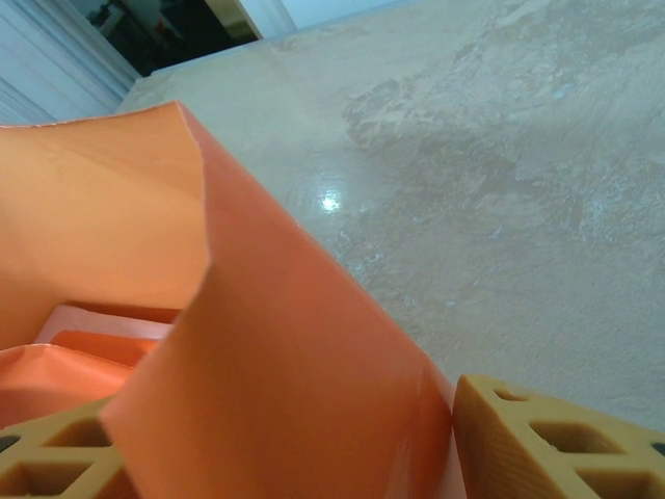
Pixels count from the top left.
What depth would a depth sensor at the camera report for the spot at pixel (633, 287)?
A. 35.2cm
B. 20.2cm
B
Give the depth of the box near (94, 322) relative to the camera.
A. 21.1cm
B. 33.3cm
C. 52.4cm
D. 13.4cm
D
Give me the range from the camera to the spot at pixel (380, 422).
A. 7.3cm
B. 15.8cm
C. 1.6cm
D. 3.4cm
A
Distance between the spot at pixel (487, 21) and the box near (94, 322) please
A. 23.3cm
B. 14.4cm
C. 9.0cm
D. 37.5cm
D
Tell me the distance from the camera to the spot at pixel (278, 324).
A. 3.7cm
B. 6.3cm
B
If I'm looking through this camera, how far away is the spot at pixel (309, 272)?
A. 3.6cm
B. 7.4cm
C. 1.7cm
B
